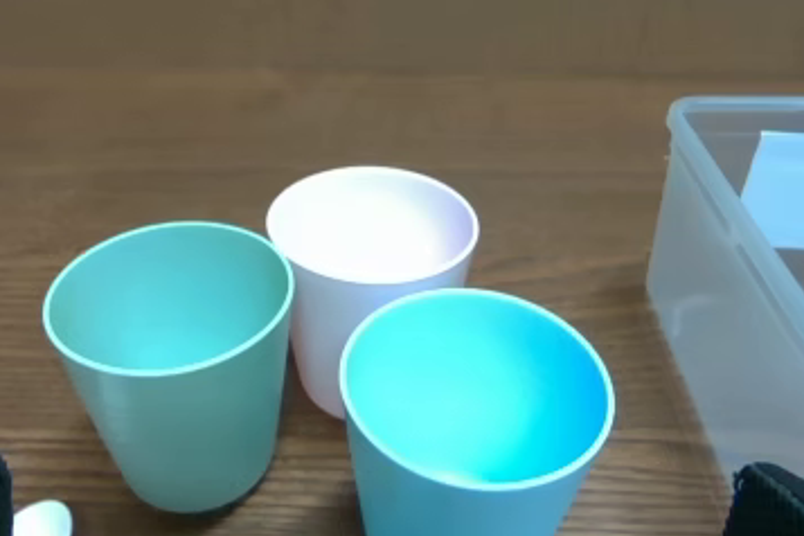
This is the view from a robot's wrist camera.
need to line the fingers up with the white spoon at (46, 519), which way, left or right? Left
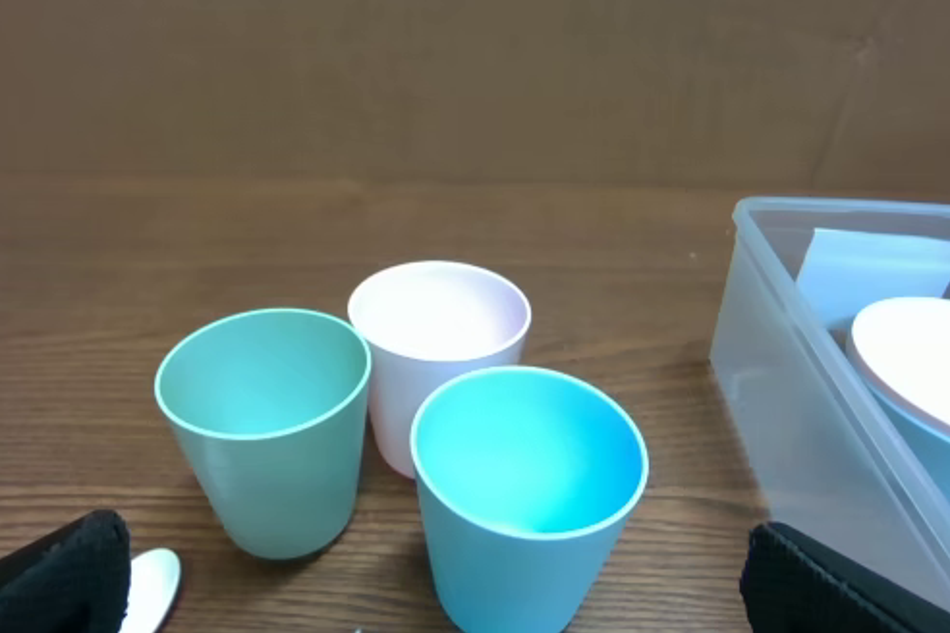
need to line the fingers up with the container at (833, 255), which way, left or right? Right
